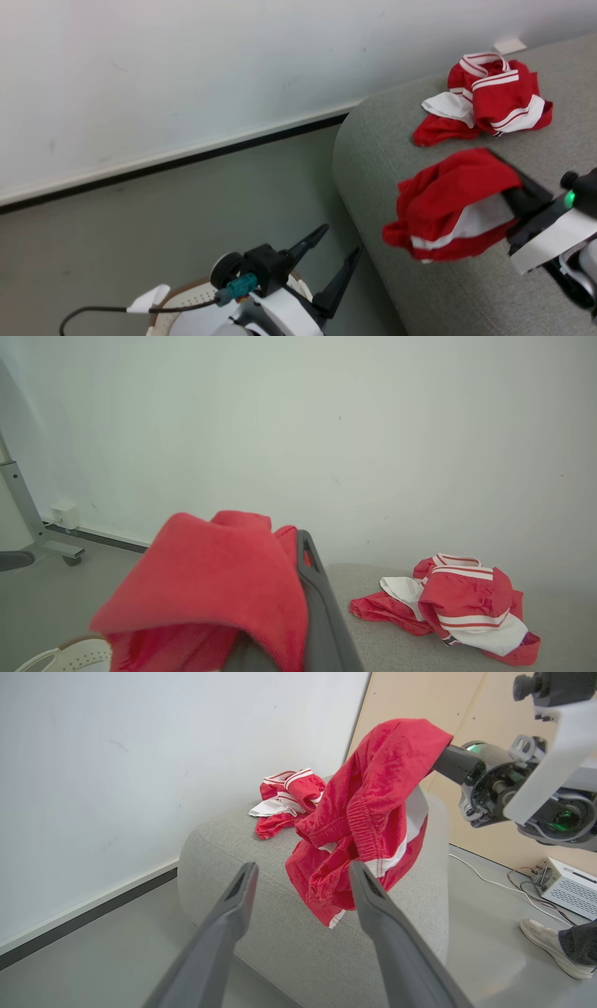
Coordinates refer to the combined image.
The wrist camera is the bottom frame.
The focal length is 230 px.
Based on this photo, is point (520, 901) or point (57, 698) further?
point (520, 901)

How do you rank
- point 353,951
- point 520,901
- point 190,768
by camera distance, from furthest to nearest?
point 520,901, point 190,768, point 353,951

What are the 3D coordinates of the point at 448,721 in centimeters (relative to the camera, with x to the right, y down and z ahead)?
(85.8, -73.5, 125.6)

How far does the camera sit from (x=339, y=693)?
1.199m

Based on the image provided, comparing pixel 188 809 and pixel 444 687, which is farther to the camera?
pixel 444 687

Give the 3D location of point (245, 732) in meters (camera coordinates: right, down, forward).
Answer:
(-0.182, -0.404, 0.772)

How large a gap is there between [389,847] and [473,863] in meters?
1.509

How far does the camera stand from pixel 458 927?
2.878ft

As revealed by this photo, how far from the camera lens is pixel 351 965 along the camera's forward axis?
0.348 metres

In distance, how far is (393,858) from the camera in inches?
7.14

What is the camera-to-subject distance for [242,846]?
0.447 metres

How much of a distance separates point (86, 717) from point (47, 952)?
54.4 centimetres

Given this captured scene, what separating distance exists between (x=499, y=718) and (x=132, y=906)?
185.0 centimetres

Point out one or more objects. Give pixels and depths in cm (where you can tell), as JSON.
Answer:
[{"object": "clothing", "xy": [368, 812], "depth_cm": 17.0}, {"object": "seat", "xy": [261, 933], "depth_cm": 41.6}, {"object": "white box", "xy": [567, 887]}]

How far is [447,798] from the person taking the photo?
136.3cm

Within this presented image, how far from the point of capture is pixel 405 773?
6.47 inches

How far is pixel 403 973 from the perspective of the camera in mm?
60

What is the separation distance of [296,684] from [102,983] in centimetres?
112.2
